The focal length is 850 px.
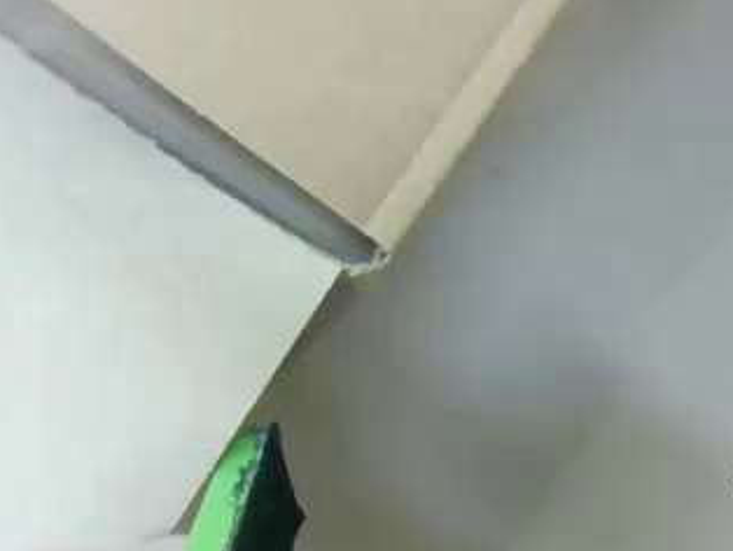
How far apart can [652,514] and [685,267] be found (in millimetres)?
79

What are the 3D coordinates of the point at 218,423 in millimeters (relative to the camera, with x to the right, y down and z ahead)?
(-25, 24, 139)

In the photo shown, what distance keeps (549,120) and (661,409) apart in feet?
0.317

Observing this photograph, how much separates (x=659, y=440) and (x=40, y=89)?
201 mm

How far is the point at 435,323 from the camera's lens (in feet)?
0.822

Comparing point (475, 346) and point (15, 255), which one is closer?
point (15, 255)

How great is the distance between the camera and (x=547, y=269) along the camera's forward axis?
9.91 inches

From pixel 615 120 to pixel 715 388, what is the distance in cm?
9.1

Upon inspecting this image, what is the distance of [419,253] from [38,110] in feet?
0.437

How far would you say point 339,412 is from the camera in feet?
0.817

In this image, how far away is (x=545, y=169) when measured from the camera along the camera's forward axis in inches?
9.97

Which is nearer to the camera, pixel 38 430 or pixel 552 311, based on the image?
pixel 38 430

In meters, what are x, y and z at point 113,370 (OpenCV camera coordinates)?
(-0.043, 0.016, 0.139)

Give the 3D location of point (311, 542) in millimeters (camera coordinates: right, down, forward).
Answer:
(-18, 80, 247)

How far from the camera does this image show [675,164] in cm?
25.3

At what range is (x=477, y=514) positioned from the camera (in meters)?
0.247

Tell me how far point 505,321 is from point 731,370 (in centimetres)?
7.5

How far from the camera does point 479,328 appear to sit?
0.822 feet

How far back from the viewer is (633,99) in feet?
0.835

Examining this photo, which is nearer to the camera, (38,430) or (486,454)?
(38,430)

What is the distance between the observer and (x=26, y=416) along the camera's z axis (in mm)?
139
